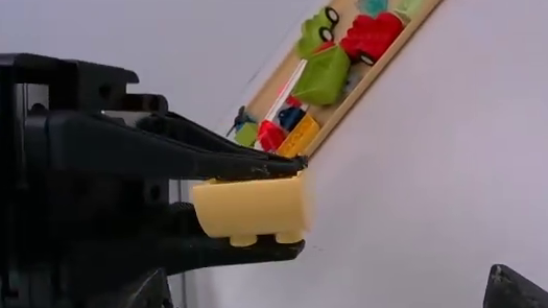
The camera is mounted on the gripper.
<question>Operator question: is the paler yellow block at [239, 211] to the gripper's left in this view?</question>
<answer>yes</answer>
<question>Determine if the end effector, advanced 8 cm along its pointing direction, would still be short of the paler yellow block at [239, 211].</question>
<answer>no</answer>
